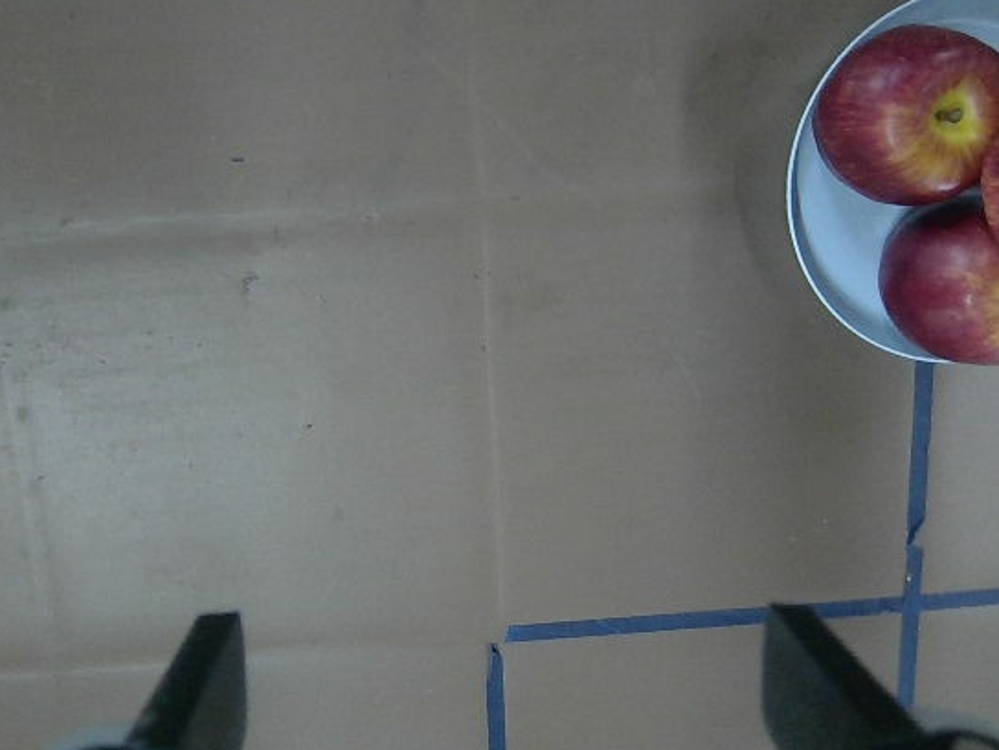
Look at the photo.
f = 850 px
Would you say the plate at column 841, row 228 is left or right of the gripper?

right

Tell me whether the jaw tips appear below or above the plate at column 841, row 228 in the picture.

below

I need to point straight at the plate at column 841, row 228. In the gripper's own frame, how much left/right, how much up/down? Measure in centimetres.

right 18.5 centimetres; up 7.7 centimetres

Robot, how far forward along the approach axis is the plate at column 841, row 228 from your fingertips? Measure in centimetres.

about 26.9 centimetres

